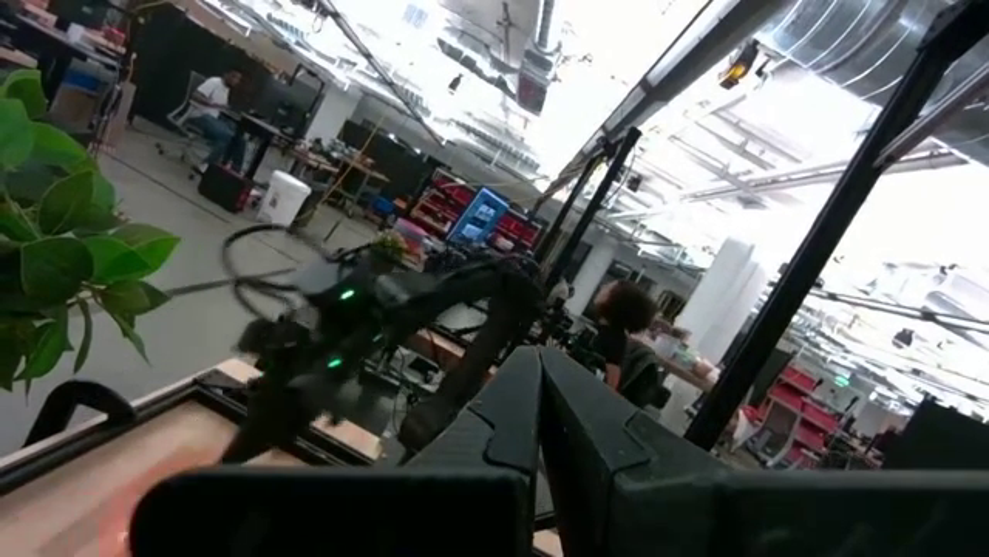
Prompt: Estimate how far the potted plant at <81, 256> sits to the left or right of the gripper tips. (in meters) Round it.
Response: About 0.19m to the left.

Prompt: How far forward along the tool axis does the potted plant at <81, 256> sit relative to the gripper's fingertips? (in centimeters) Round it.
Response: The potted plant at <81, 256> is 10cm ahead.

